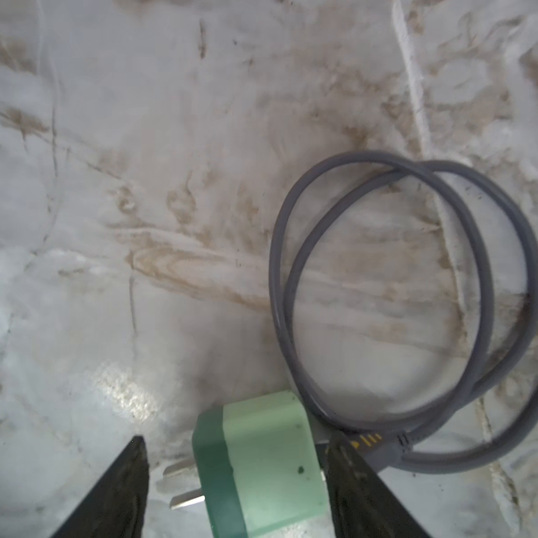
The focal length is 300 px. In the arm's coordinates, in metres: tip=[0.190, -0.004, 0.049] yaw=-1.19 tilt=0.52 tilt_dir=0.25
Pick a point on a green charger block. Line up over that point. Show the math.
Green charger block: at (254, 451)
Going straight down, the gripper lands at: (234, 436)
Offset right in the picture ≈ 0.007 m
Offset up in the picture ≈ -0.005 m
Picture right, in the arm's axes = (cos(yaw), sin(yaw)) = (cos(-1.19), sin(-1.19)) = (0.372, -0.928)
Picture up, in the arm's axes = (-sin(yaw), cos(yaw)) = (0.928, 0.372)
Move = offset right · picture right + offset up · picture up = 0.007 · (0.372, -0.928) + (-0.005) · (0.928, 0.372) = (-0.002, -0.008) m
New position = tip + move = (0.190, -0.004) + (-0.002, -0.008) = (0.188, -0.012) m
Length of the move = √((-0.002)² + (-0.008)²) = 0.008 m
Lined up before moving (within 0.02 m)? 0.008 < 0.02, so yes
